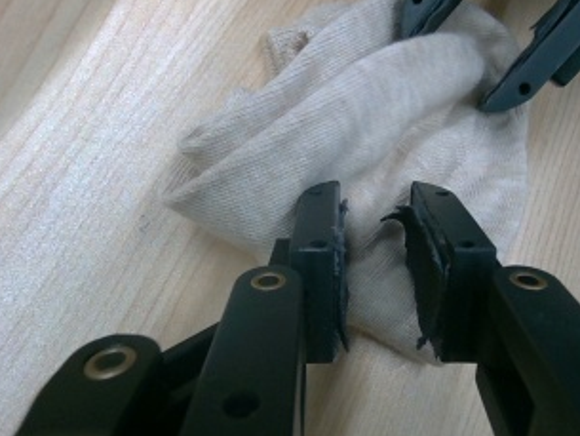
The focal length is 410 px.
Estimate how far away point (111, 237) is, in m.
0.104
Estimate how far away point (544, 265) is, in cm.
13.3
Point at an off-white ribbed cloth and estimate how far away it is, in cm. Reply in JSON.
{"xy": [364, 118], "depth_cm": 10.1}
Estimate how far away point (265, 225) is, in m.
0.092
